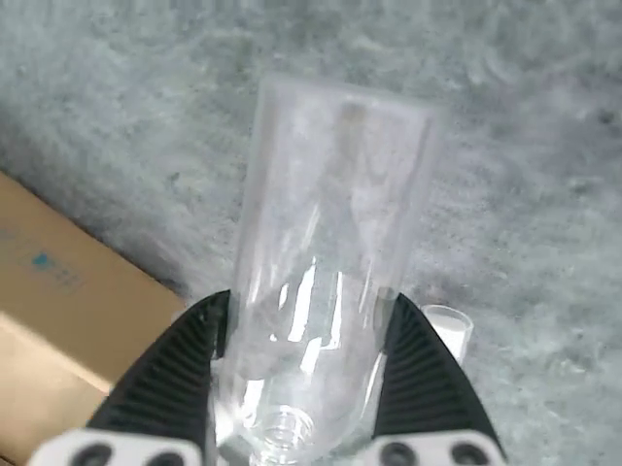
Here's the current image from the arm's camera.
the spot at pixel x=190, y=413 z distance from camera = 8cm.
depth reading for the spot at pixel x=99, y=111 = 16cm.
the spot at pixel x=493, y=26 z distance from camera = 13cm.
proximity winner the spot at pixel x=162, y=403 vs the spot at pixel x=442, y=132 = The spot at pixel x=162, y=403.
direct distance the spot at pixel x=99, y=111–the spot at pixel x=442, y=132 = 12cm.
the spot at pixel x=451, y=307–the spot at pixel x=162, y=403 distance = 11cm.
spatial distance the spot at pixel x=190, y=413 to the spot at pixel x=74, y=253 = 10cm.
